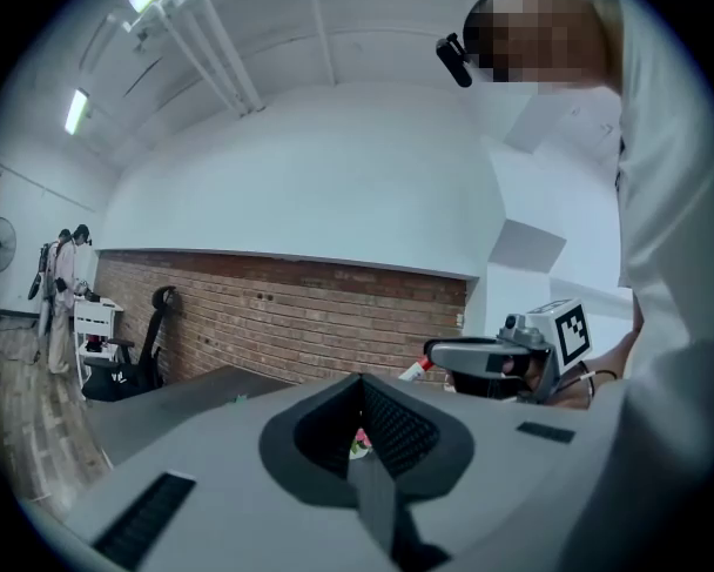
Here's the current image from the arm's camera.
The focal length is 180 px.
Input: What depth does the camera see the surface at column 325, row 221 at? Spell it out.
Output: Eighty-three centimetres
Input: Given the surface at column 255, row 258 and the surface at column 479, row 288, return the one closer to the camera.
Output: The surface at column 479, row 288
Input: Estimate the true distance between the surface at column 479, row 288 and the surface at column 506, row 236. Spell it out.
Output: Twenty-six centimetres
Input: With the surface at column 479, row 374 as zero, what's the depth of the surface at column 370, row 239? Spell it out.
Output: Sixty-four centimetres
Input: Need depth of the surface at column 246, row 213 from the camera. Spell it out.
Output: Eighty-eight centimetres
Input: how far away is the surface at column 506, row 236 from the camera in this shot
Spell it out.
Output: Sixty centimetres
